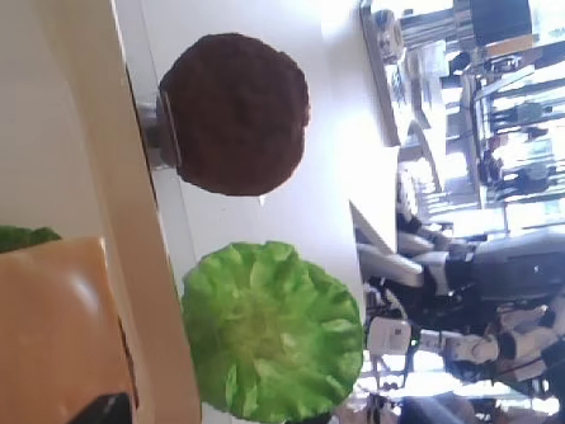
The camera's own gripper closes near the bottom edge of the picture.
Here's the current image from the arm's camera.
side shift to align with the cheese (cm) ... 7.6 left
